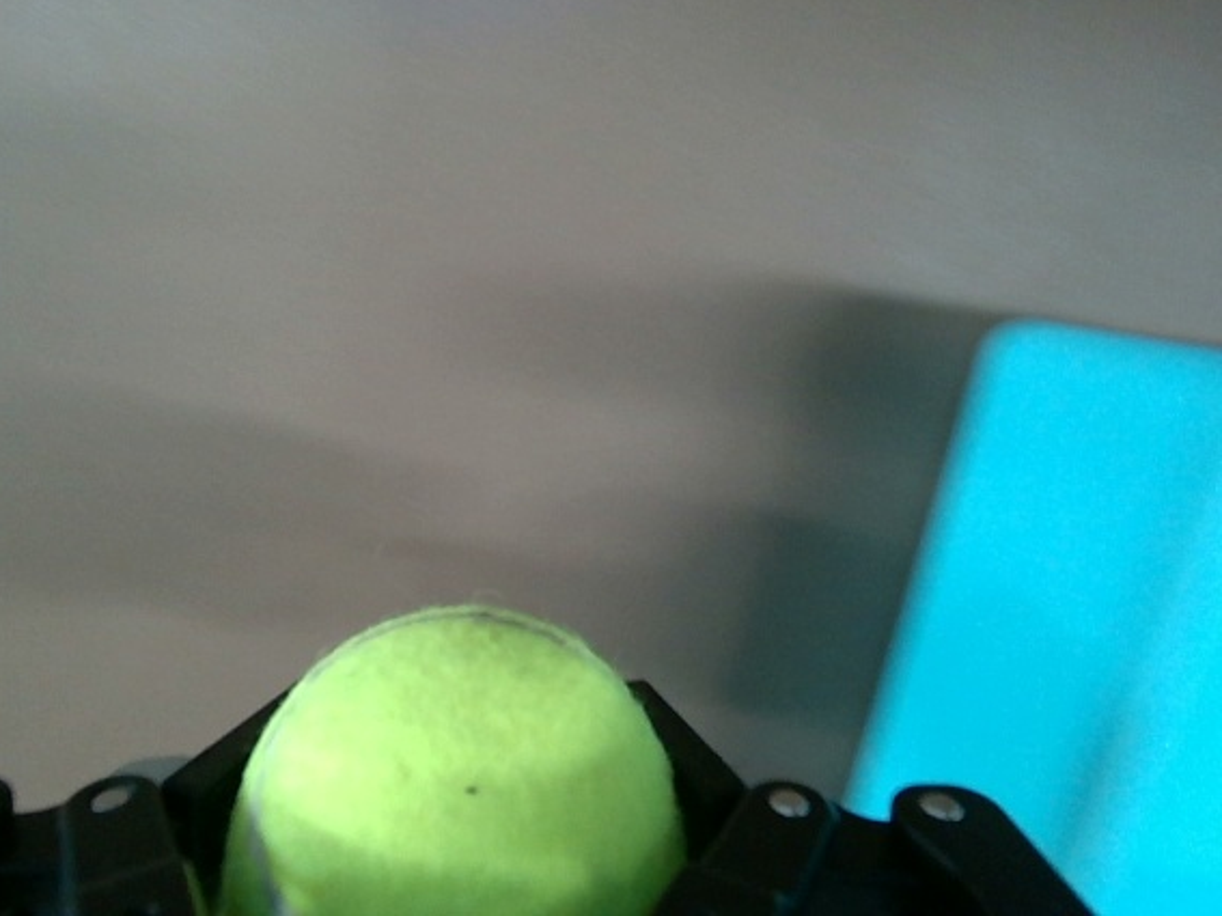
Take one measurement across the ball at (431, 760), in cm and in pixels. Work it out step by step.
Real size ~ 5.8 cm
Opposite edges: (248, 760), (667, 760)
Apparent size = 667 - 248 = 419 px
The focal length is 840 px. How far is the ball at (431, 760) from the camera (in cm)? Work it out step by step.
Depth = focal length * real size / apparent size = 840 * 5.8 / 419 = 11.6 cm
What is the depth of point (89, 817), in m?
0.098
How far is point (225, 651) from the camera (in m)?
0.256
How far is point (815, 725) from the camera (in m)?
0.270
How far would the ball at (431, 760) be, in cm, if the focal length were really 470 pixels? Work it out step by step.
Depth = focal length * real size / apparent size = 470 * 5.8 / 419 = 6.5 cm
